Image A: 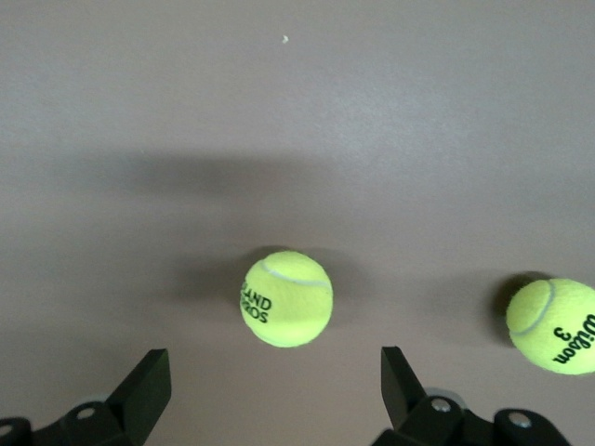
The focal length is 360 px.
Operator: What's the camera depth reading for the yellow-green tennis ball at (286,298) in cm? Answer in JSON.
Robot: {"result_cm": 23.4}
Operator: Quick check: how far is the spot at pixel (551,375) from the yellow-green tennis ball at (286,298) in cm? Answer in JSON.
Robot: {"result_cm": 25.0}
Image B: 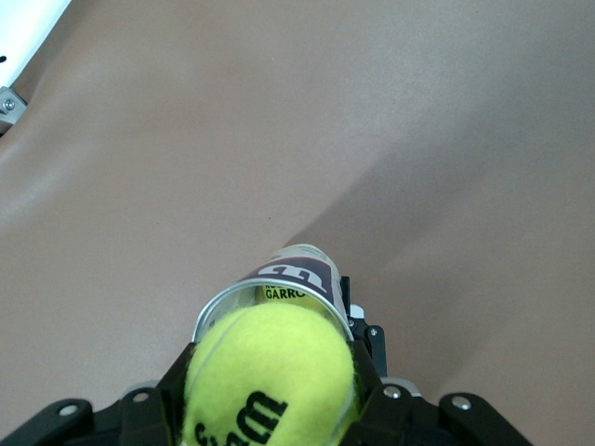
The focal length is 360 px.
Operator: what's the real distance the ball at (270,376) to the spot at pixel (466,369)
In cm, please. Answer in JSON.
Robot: {"result_cm": 32.0}
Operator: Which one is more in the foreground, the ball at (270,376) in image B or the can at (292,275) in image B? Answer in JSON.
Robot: {"result": "ball"}
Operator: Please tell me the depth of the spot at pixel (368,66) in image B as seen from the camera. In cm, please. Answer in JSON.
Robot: {"result_cm": 35.7}
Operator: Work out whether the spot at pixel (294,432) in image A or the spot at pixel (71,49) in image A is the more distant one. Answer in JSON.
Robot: {"result": "spot at pixel (294,432) in image A"}
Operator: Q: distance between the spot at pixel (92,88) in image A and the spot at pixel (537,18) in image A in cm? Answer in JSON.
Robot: {"result_cm": 32.4}
